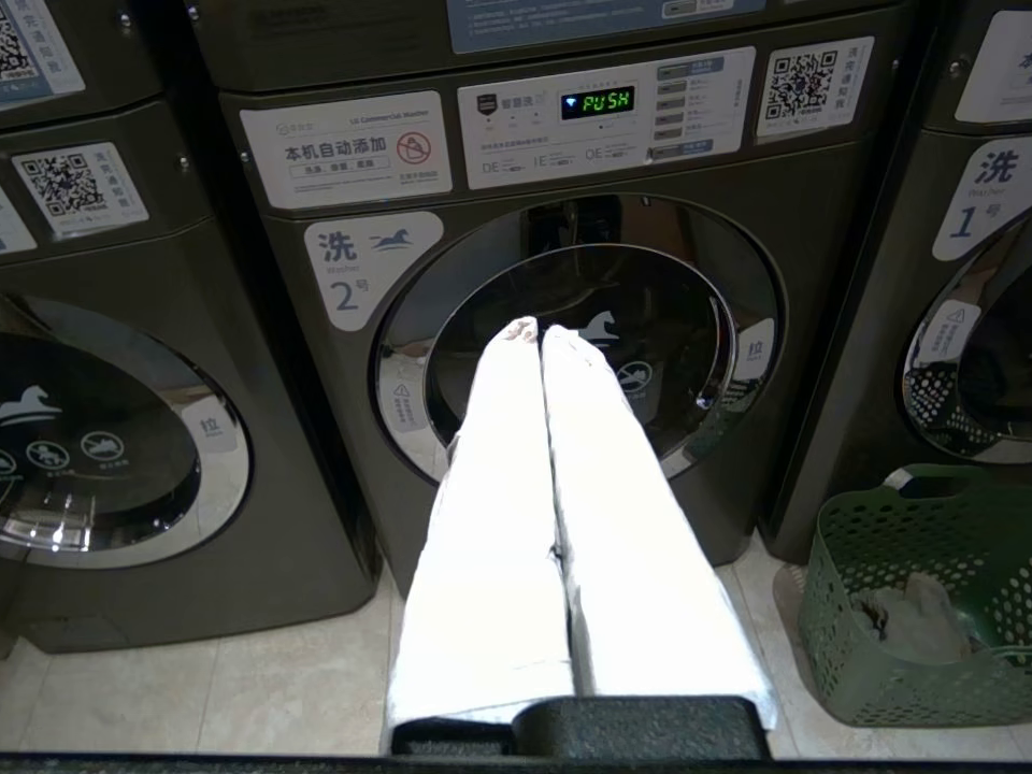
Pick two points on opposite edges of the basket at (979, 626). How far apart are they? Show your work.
Physical size ≈ 41.2 cm
Edge pixels: (979, 469), (979, 726)
Apparent size = 726 - 469 = 257 px
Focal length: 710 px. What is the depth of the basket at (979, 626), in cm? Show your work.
Distance from the camera = focal length × physical size / apparent size = 710 × 41.2 / 257 = 113.8 cm
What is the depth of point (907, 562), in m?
1.212
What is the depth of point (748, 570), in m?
1.378
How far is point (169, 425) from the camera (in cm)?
96.4
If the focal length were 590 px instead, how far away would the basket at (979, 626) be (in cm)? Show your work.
Distance from the camera = focal length × physical size / apparent size = 590 × 41.2 / 257 = 94.6 cm
